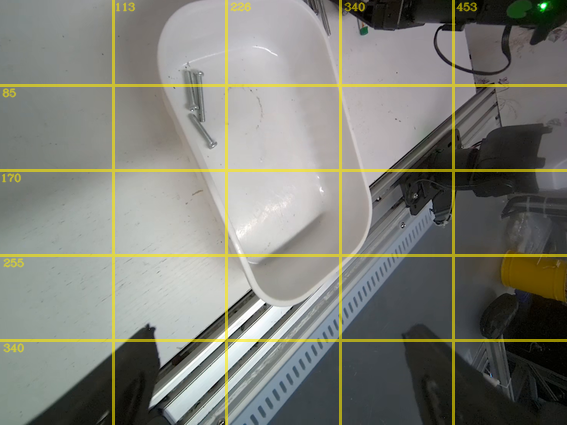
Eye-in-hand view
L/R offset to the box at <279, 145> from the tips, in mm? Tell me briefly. Roughly 7 millimetres to the left for the box at <279, 145>.
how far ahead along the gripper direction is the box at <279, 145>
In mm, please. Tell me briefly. Around 221 millimetres forward.
